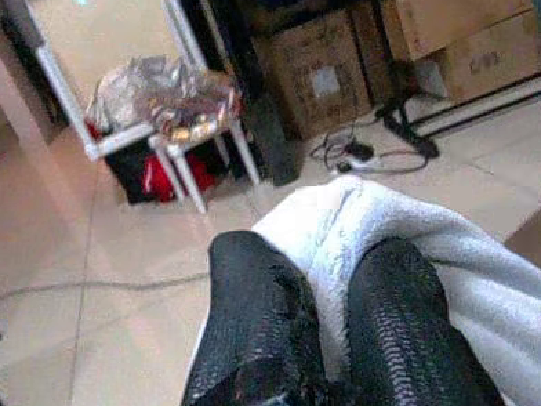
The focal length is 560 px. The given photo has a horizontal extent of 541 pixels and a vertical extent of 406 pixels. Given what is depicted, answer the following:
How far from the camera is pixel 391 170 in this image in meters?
1.592

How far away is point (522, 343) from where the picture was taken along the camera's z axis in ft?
0.324

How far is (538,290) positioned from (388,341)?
0.057m

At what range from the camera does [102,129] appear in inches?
79.94

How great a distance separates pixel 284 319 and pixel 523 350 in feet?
0.178

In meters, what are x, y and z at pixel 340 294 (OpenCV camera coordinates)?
(0.010, 0.013, 0.082)

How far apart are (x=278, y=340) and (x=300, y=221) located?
32 mm

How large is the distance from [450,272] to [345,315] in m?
0.034

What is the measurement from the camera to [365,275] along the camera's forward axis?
0.081 metres

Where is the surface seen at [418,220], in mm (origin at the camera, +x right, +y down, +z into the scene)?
(27, 3, 100)

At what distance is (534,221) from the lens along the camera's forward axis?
524 mm

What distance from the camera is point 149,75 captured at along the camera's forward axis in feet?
5.704

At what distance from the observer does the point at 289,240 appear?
0.090 meters

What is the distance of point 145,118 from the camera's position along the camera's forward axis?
5.719ft

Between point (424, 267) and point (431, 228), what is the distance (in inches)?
0.73

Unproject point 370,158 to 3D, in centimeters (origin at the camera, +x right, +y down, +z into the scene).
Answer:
(28.9, -12.8, 161.5)

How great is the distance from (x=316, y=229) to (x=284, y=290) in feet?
0.066

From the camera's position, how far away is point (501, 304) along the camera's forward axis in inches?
4.00
